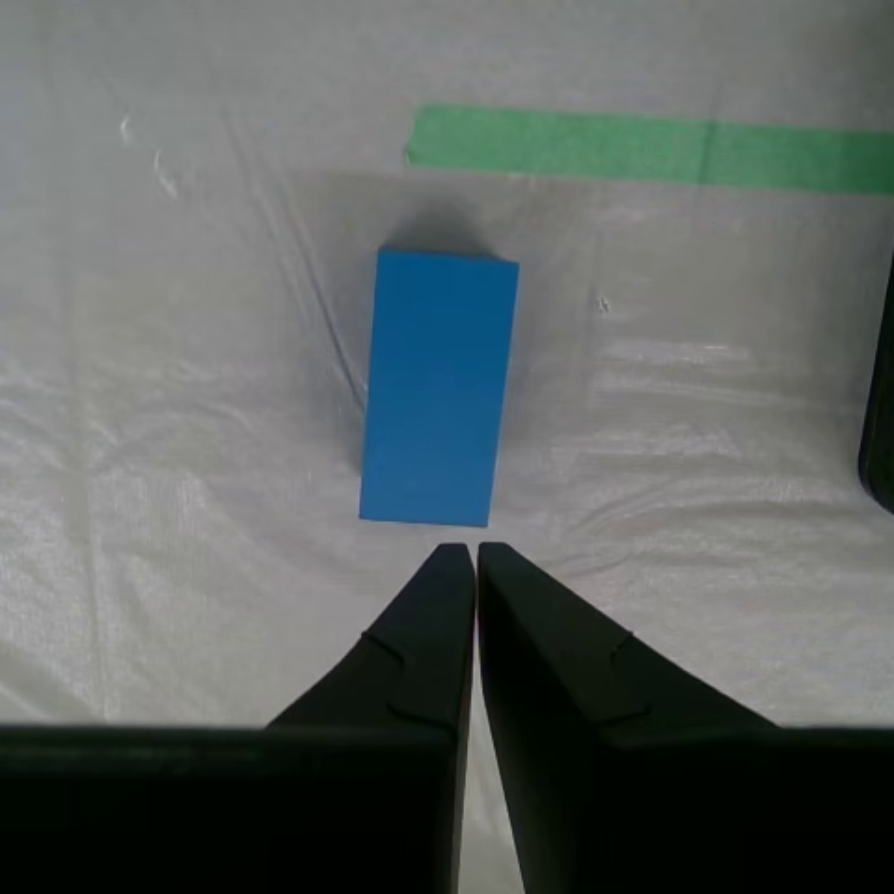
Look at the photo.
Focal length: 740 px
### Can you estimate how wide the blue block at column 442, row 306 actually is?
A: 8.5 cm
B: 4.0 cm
B

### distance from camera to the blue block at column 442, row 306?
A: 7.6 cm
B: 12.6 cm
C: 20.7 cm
C

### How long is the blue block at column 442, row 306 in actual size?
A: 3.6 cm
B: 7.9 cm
B

